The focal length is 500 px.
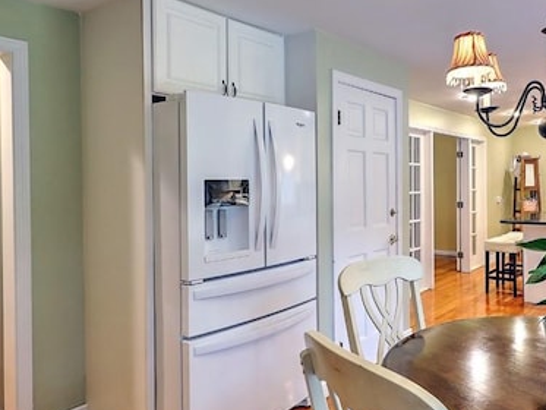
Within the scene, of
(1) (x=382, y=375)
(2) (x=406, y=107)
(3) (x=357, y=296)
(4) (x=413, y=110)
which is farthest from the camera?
(4) (x=413, y=110)

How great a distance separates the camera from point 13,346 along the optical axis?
2760 mm

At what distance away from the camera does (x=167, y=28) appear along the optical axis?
100 inches

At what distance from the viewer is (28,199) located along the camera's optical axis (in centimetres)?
274

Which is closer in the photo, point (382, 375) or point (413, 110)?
point (382, 375)

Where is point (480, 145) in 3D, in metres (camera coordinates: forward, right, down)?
(7.07, 3.14, -0.89)

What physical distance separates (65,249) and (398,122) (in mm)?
2431

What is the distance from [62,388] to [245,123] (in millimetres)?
1726

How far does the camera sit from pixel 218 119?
8.03 feet

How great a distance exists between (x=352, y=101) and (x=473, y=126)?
426 centimetres

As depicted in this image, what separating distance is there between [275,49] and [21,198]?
5.37 ft

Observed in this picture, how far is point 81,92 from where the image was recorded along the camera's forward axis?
9.52 feet

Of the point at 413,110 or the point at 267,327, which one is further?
the point at 413,110

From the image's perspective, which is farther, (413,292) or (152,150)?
(152,150)

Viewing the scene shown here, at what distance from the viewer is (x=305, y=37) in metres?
3.08

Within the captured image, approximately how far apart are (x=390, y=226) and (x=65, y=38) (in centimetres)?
243

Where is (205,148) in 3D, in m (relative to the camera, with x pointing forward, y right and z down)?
(2.42, -0.31, -0.27)

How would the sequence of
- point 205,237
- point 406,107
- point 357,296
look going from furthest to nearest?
1. point 406,107
2. point 357,296
3. point 205,237

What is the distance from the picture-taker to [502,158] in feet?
25.9

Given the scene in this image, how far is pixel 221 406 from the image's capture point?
2.53m

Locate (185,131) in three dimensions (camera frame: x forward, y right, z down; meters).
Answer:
(2.36, -0.39, -0.34)

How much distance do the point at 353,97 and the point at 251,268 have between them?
1.45m

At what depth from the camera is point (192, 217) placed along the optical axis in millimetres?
2380
